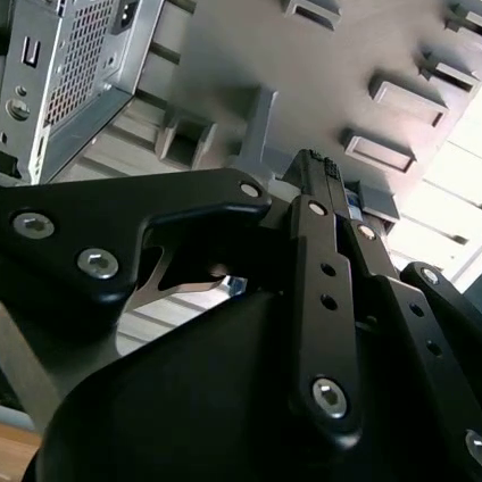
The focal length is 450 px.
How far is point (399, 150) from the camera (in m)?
0.365
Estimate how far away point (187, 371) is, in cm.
6.7
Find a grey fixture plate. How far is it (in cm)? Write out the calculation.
Position in the image: (400, 22)
Edge pixels: (190, 25), (465, 106)
Size in pixels = sqrt((465 - 190)^2 + (106 - 25)^2) = 287 px
Actual size: about 21.6 cm
Depth = focal length * actual size / size in pixels = 450 * 21.6 / 287 = 33.9 cm
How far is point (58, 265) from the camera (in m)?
0.070
